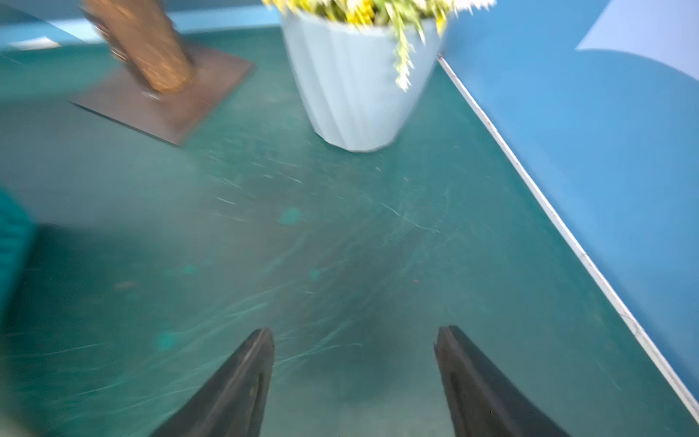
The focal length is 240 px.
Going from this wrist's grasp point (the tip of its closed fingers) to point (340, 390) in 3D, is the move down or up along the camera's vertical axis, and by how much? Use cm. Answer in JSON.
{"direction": "down", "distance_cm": 6.3}

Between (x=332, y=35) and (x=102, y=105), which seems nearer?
(x=332, y=35)

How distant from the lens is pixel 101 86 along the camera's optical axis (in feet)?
0.98

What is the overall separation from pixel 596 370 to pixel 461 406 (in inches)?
7.64

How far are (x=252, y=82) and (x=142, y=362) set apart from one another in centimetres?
30.0

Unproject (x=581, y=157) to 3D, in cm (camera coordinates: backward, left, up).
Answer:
(-23.6, -22.6, 5.0)

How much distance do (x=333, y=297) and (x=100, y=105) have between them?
0.34 m

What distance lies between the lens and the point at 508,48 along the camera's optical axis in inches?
11.14

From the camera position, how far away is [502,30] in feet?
0.94

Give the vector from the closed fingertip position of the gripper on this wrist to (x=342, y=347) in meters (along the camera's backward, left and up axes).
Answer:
(-0.088, 0.009, -0.042)

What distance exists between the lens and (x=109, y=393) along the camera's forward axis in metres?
0.16

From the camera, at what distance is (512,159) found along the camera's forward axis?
0.29 metres

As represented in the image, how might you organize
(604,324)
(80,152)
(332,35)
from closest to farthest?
(332,35)
(604,324)
(80,152)

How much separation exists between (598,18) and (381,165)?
0.21 meters

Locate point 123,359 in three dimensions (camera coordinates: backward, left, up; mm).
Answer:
(-170, 156, -95)

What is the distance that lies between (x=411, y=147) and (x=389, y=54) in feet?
0.43

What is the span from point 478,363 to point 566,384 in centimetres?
18.2

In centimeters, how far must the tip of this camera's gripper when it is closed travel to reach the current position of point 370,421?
10.3

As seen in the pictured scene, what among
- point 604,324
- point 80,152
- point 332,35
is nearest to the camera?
point 332,35

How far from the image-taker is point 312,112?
25.1cm

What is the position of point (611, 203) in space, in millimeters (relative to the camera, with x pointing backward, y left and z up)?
(-219, -236, 8)

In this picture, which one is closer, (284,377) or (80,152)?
(284,377)

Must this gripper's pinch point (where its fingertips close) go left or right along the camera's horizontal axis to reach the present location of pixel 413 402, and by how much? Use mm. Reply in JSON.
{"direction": "right", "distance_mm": 40}

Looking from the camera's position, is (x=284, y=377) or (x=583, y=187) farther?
(x=583, y=187)

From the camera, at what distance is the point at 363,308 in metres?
0.20

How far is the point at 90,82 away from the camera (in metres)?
0.30

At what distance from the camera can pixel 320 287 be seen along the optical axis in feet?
0.67
